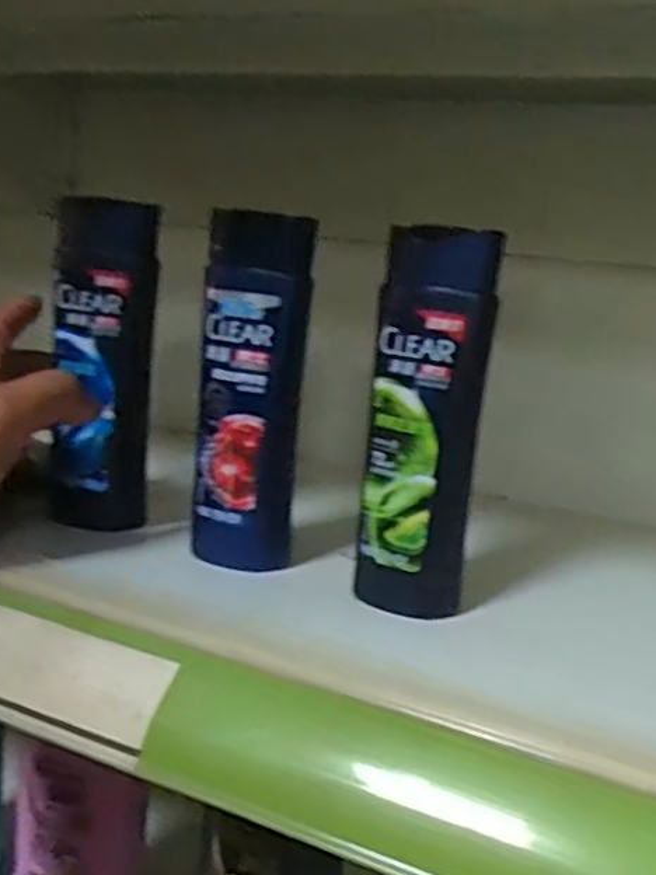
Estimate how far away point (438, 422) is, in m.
0.35
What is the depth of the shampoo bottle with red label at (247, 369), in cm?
40.7
